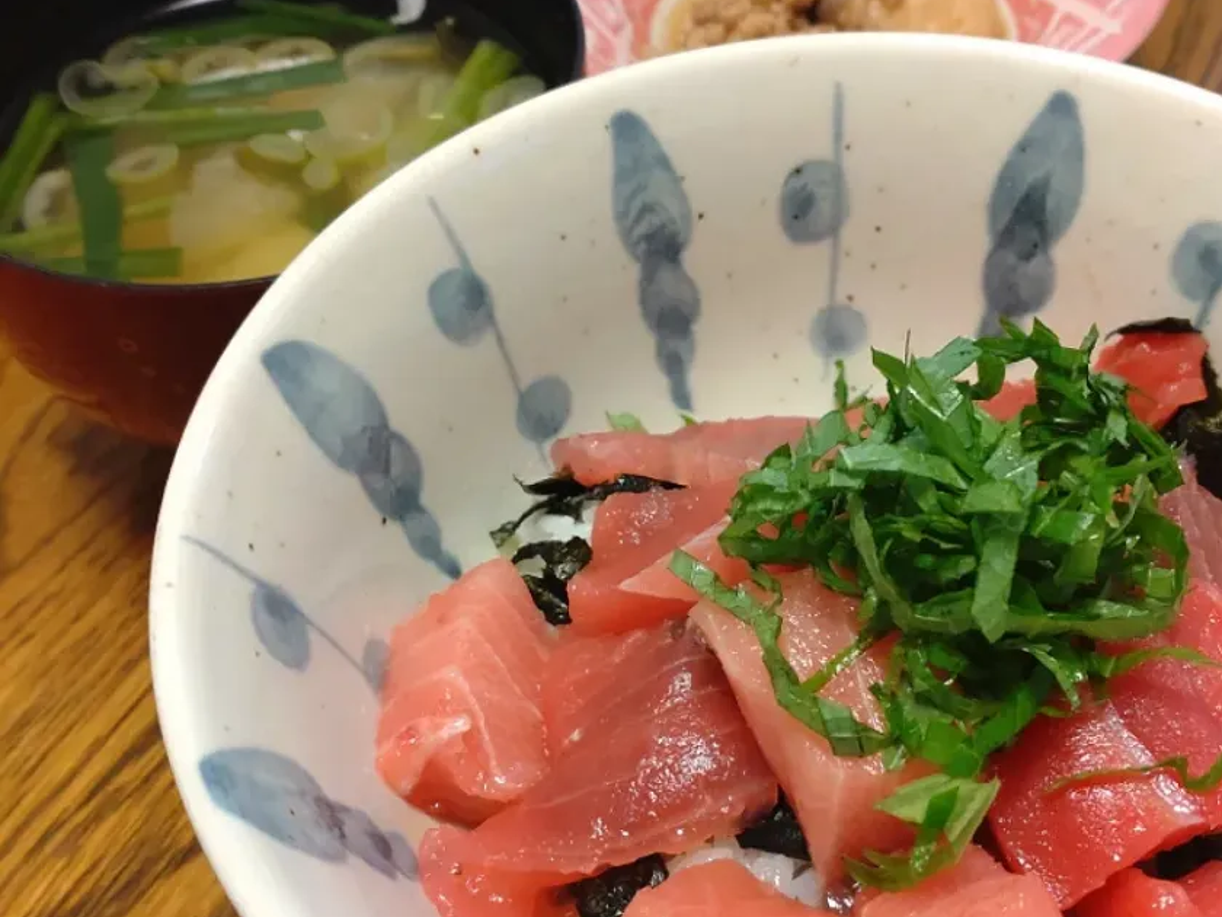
Does the raw tuna cube at (636, 766) measure less than 42 mm from side to side? Yes or no?
Yes
For a two-finger grasp, how wide is the chopped chive at (207, 120)?
Around 5 mm
How long is the chopped chive at (207, 120) in actual size?
Around 44 mm
